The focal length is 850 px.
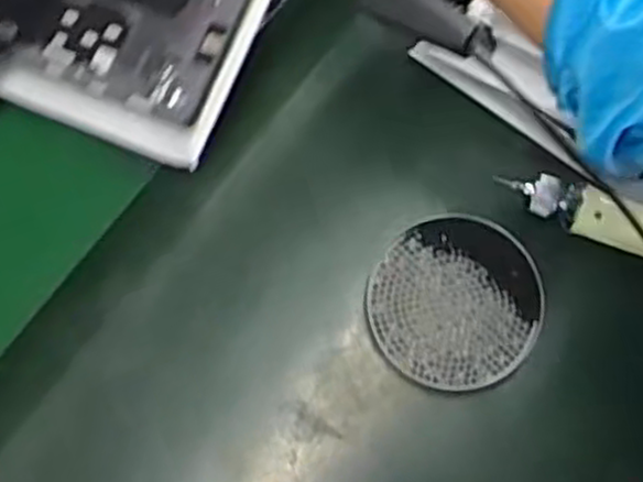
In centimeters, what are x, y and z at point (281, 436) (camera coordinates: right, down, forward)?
(-2.5, 12.5, 54.8)

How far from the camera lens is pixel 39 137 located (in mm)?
577

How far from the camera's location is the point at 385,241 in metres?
0.573

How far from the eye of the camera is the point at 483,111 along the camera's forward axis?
0.587 m

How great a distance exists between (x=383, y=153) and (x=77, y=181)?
207 millimetres

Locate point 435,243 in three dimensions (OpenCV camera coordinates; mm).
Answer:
(77, 2, 567)

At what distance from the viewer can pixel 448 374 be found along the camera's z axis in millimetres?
548

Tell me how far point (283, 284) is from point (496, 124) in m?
0.183

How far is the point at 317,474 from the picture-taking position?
53.7cm

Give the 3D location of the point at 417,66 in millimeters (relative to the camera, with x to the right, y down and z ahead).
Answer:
(69, -125, 602)

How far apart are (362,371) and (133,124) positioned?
21.4 centimetres

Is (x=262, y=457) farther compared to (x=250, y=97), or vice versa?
(x=250, y=97)

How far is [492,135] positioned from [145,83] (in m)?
0.233

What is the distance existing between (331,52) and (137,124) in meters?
0.161

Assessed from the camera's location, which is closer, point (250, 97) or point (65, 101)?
point (65, 101)

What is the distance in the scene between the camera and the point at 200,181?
593 mm

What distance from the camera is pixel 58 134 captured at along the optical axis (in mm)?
574

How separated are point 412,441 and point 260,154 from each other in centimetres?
22.1

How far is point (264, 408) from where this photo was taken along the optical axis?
1.822 feet

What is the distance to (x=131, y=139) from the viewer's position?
0.538m
